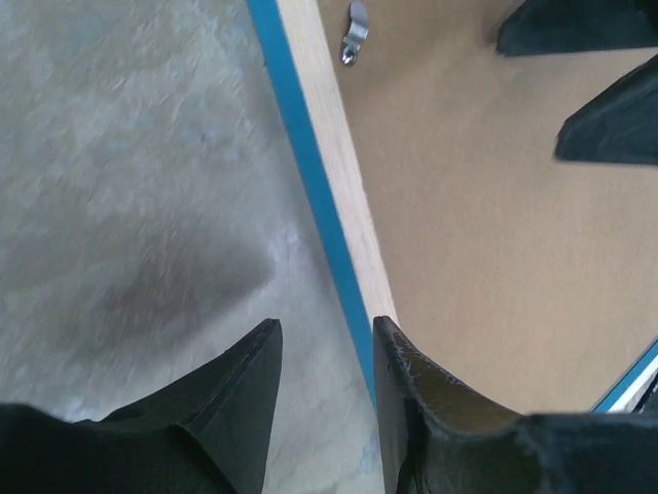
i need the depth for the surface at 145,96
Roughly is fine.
The surface at 145,96 sits 14 centimeters from the camera.
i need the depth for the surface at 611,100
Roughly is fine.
The surface at 611,100 sits 12 centimeters from the camera.
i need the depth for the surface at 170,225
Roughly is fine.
The surface at 170,225 sits 15 centimeters from the camera.
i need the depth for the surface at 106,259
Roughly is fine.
The surface at 106,259 sits 14 centimeters from the camera.
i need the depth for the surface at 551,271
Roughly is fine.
The surface at 551,271 sits 27 centimeters from the camera.
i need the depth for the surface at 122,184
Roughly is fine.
The surface at 122,184 sits 14 centimeters from the camera.
